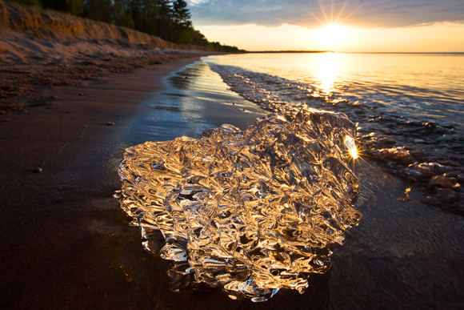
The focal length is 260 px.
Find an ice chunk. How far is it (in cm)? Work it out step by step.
Location: (246, 201)
Endpoints: (133, 223), (358, 184)
Apparent span = √((358 - 133)² + (223 - 184)²) = 228 px
Physical span ≈ 38.0 cm
Distance = focal length × physical span / apparent span = 260 × 38.0 / 228 = 43.3 cm
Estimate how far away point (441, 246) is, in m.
0.45
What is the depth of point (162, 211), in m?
0.45
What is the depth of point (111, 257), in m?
0.42
